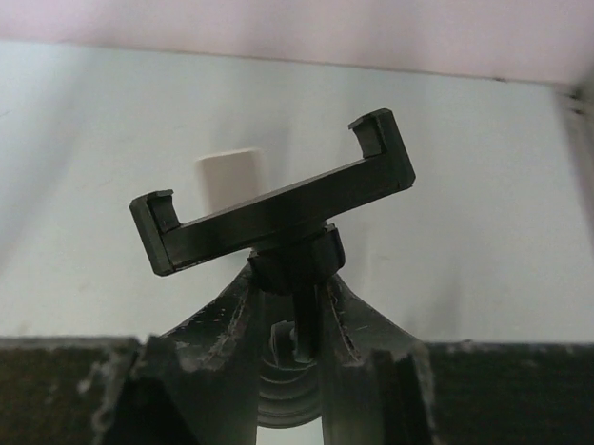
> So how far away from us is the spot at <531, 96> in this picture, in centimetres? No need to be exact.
Around 59 centimetres.
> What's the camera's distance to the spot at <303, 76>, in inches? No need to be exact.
The spot at <303, 76> sits about 24 inches away.
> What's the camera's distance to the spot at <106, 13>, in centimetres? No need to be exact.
About 59 centimetres.
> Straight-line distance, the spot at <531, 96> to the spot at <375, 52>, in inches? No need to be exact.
About 9 inches, straight-line.
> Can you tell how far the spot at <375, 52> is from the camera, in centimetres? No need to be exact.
About 60 centimetres.
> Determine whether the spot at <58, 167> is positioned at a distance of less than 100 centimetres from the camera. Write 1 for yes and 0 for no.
1
